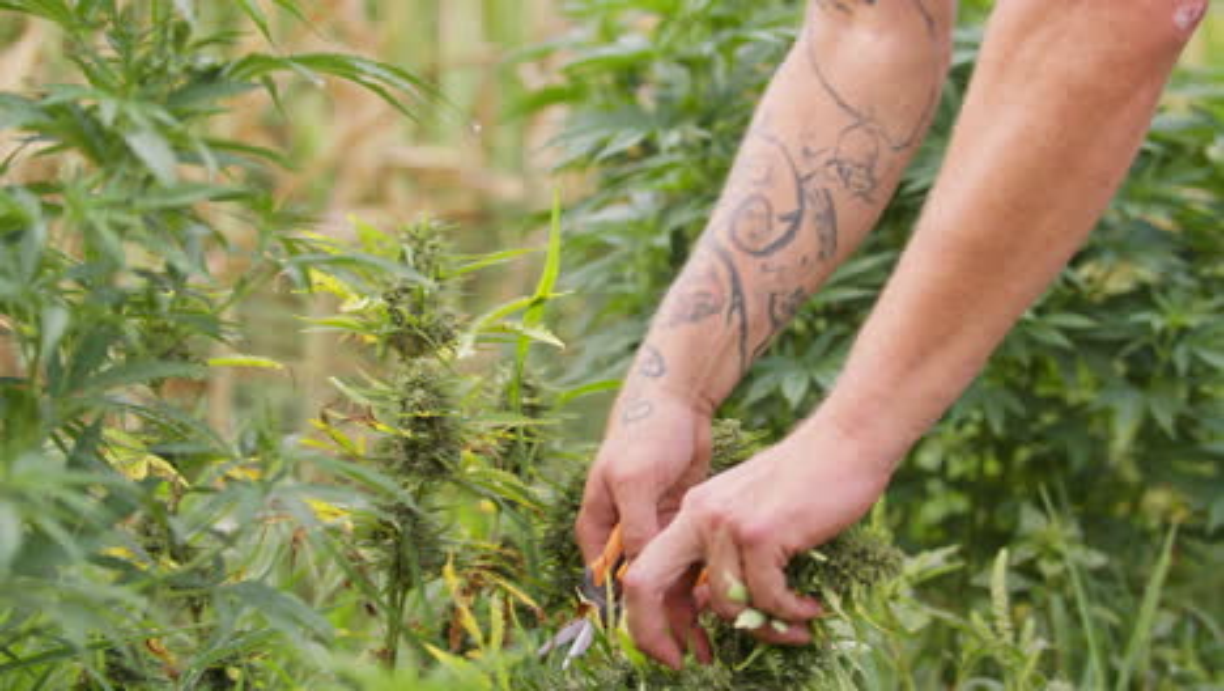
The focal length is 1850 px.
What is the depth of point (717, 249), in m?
1.357
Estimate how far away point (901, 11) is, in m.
1.317
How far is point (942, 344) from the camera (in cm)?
112.2
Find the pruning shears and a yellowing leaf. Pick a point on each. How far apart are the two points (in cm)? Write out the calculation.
Pruning shears: at (595, 600), depth ≈ 122.8 cm
Yellowing leaf: at (461, 603), depth ≈ 120.7 cm
Difference in the image plane ≈ 8.7 cm
Depth difference = 122.8 - 120.7 = 2.1 cm
Total distance = √(difference in the image plane² + depth difference²) = √(8.7² + 2.1²) = 8.9 cm
